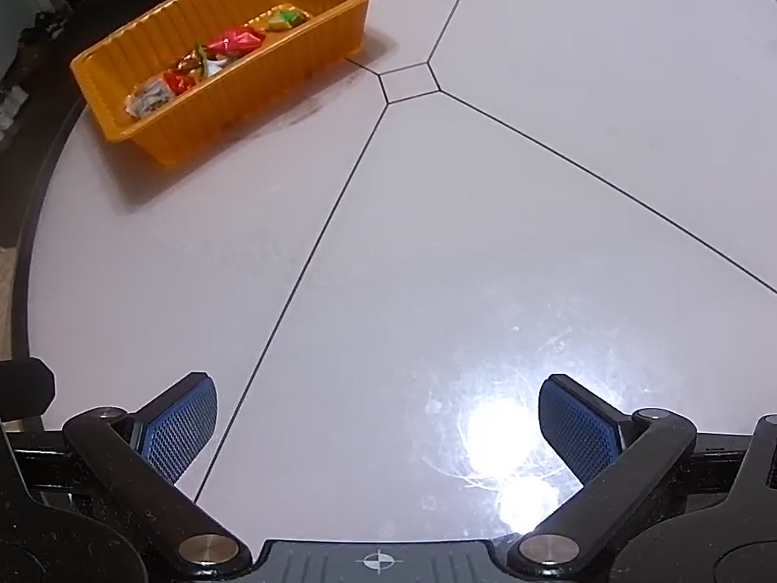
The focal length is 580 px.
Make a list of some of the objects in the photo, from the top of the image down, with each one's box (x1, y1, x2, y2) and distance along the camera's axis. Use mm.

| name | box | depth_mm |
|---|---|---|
| wrapped candy | [249, 4, 309, 33] | 581 |
| wrapped candy | [204, 26, 265, 58] | 530 |

